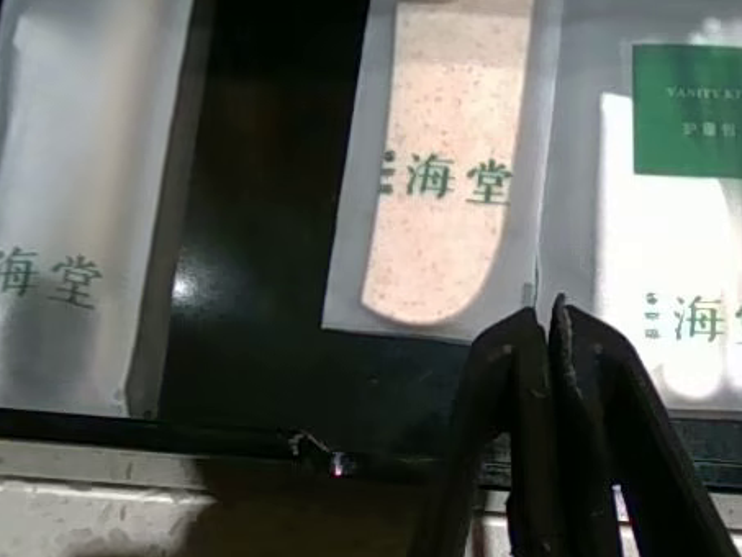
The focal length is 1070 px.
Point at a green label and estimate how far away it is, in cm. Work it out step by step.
Pixel: (710, 113)
Edges: (706, 46), (706, 176)
Size in the image = 176 - 46 = 130 px
Real size ~ 2.9 cm
Depth = focal length * real size / size in the image = 1070 * 2.9 / 130 = 23.9 cm
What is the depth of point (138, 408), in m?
0.216
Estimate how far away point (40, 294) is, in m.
0.202
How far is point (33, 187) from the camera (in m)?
0.206
